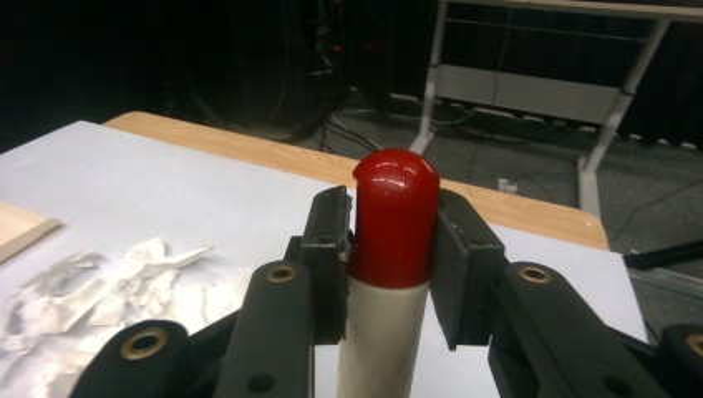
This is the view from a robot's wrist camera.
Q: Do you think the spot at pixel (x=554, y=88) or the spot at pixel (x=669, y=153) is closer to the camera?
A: The spot at pixel (x=554, y=88)
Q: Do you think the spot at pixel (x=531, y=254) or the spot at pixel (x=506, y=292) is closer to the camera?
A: The spot at pixel (x=506, y=292)
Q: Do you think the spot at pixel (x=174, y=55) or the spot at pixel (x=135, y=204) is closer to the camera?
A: The spot at pixel (x=135, y=204)
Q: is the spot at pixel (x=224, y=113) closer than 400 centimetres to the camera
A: Yes
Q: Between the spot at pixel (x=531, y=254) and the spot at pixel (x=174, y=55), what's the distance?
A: Around 153 centimetres
